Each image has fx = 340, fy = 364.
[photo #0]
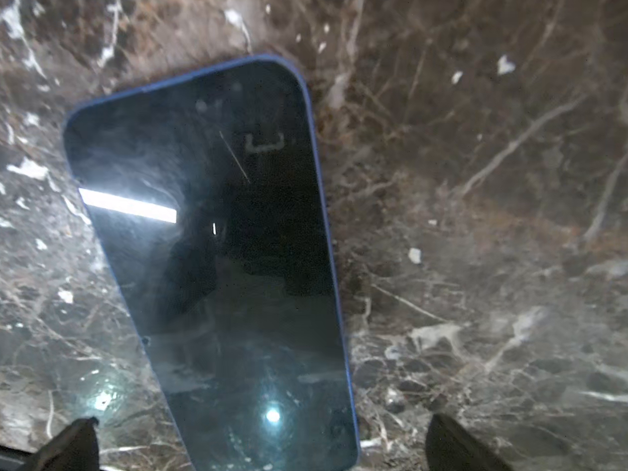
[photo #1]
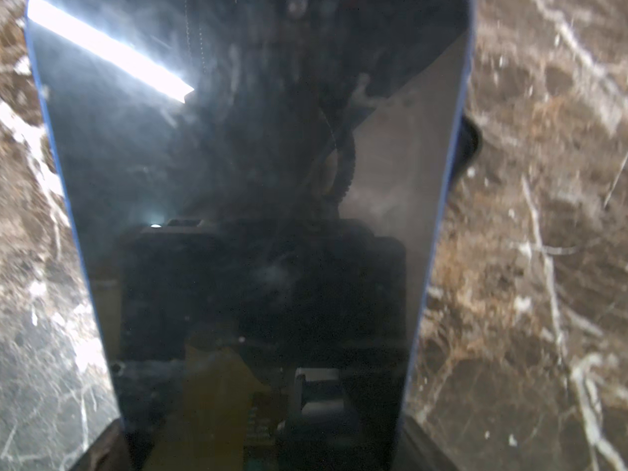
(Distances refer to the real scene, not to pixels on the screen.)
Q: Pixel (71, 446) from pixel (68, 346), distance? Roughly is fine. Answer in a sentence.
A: The real-world distance between pixel (71, 446) and pixel (68, 346) is approximately 47 millimeters.
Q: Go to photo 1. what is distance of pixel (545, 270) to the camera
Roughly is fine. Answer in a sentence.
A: The camera sees pixel (545, 270) at a depth of 193 millimeters.
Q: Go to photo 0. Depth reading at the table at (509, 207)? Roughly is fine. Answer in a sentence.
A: Judging by eye, the table at (509, 207) is 112 millimeters from the camera.
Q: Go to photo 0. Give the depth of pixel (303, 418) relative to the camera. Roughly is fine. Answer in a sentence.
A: Pixel (303, 418) appears at a camera distance of 125 millimeters.
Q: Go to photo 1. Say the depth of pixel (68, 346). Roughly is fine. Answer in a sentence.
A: Pixel (68, 346) has a depth from the camera of 155 millimeters.
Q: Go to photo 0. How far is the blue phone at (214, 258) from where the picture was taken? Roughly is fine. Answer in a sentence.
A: The estimated depth of the blue phone at (214, 258) from the camera is 102 millimeters.
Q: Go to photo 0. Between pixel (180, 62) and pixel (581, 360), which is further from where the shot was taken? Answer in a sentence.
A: Between pixel (581, 360) and pixel (180, 62), the greater distance from the camera belongs to pixel (581, 360).
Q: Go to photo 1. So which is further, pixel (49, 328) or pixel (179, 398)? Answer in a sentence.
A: Ranking pixel (49, 328) and pixel (179, 398) by depth, the farther comes out as pixel (49, 328).
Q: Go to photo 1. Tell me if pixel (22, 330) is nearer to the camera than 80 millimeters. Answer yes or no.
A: No
